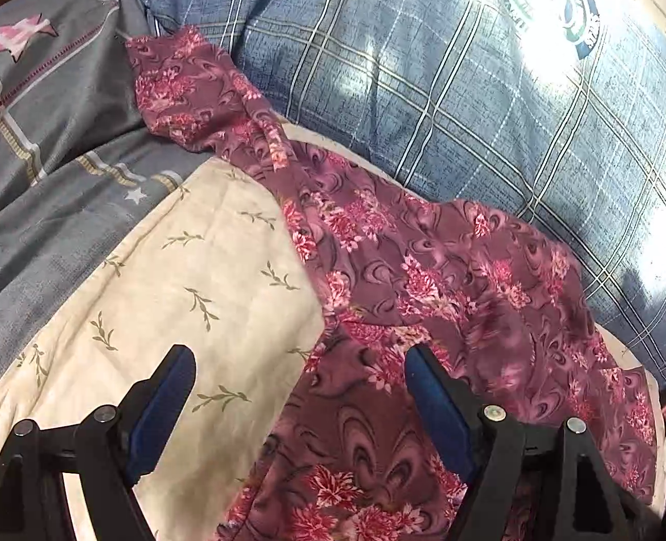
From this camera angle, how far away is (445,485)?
0.13m

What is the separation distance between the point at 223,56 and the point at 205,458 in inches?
13.37

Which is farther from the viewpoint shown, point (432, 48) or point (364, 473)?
point (432, 48)

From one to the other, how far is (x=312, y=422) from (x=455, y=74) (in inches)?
12.56

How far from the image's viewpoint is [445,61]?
0.816 feet

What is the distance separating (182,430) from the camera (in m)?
0.12

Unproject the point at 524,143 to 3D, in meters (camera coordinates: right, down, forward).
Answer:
(0.205, -0.130, 0.268)

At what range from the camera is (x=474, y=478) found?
5.7 centimetres

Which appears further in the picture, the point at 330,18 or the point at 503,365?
the point at 330,18

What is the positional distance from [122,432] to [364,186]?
0.826 ft

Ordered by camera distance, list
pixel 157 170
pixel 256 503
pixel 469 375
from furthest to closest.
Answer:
pixel 157 170 → pixel 469 375 → pixel 256 503

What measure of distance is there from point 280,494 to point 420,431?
0.07m

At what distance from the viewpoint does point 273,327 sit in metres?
0.16

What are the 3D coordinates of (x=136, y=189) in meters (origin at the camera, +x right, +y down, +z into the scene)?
(-0.150, -0.063, 0.203)

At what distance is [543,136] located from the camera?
0.842 ft

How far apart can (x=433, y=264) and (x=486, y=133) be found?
0.539 feet

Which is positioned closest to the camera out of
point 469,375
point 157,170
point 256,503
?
point 256,503

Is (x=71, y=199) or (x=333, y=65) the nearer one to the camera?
(x=71, y=199)

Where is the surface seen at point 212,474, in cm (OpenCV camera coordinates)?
(-5.0, 9.0, 10.9)

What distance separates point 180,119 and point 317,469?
0.947ft

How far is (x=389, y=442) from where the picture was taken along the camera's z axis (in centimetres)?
13.4

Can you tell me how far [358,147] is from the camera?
321 millimetres

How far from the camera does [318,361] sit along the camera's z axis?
15.2 centimetres
